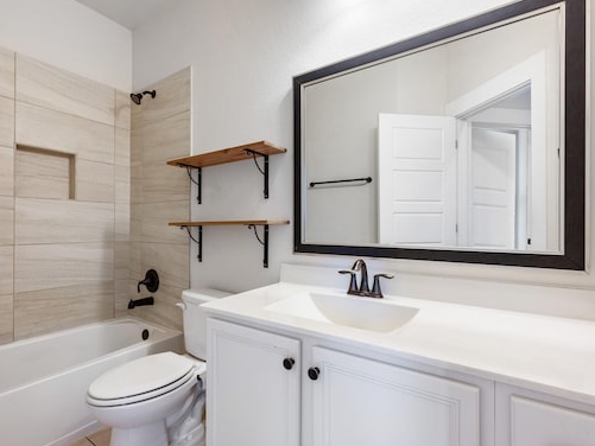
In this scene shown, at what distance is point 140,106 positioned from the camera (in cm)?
229

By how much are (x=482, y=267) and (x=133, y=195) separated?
2363 millimetres

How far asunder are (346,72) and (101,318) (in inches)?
91.7

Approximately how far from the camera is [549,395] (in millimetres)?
572

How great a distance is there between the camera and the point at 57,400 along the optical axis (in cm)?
146

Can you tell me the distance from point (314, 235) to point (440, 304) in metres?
0.61

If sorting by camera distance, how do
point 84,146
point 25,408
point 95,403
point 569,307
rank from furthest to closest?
point 84,146 > point 25,408 > point 95,403 > point 569,307

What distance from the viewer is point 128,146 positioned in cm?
236

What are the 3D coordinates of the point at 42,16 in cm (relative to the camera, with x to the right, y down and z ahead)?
(-167, -135, 191)

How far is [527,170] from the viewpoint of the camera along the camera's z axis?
0.99m

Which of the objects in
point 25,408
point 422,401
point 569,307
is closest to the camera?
point 422,401

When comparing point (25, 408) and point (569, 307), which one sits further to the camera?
point (25, 408)

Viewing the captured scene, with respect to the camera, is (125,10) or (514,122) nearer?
(514,122)

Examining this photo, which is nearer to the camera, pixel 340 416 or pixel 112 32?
pixel 340 416

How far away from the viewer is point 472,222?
3.56 feet

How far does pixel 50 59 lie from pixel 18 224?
112 centimetres

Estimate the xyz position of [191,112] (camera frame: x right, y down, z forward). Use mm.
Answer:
(-699, -727, 1942)

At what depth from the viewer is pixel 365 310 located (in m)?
1.15

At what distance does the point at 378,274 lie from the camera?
119cm

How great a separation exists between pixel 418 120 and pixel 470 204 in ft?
1.26

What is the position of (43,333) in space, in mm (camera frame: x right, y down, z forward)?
(-1664, 727, 1863)

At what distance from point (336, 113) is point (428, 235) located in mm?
687

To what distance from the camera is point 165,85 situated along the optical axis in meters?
2.11
